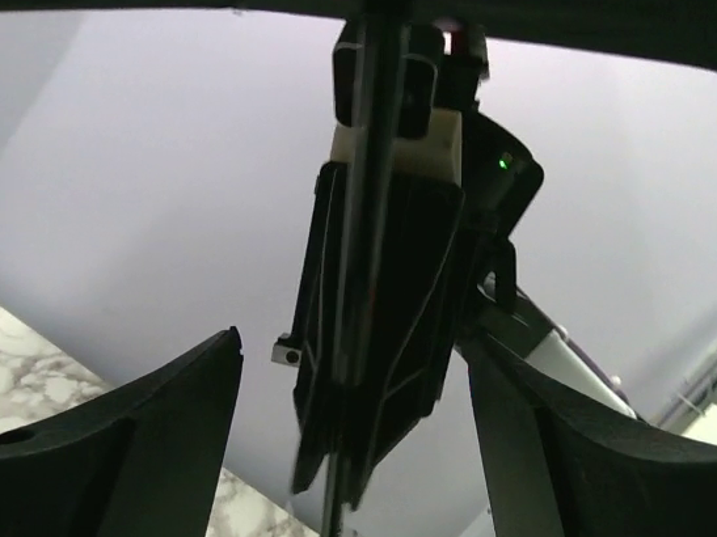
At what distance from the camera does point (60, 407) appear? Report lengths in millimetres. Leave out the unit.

680

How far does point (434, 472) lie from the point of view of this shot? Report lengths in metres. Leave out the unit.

0.822

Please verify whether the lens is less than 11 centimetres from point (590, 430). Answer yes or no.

Yes

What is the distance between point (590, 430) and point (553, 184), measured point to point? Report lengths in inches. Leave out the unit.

28.6

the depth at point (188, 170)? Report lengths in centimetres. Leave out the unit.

76.9

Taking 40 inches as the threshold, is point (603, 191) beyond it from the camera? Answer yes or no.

No

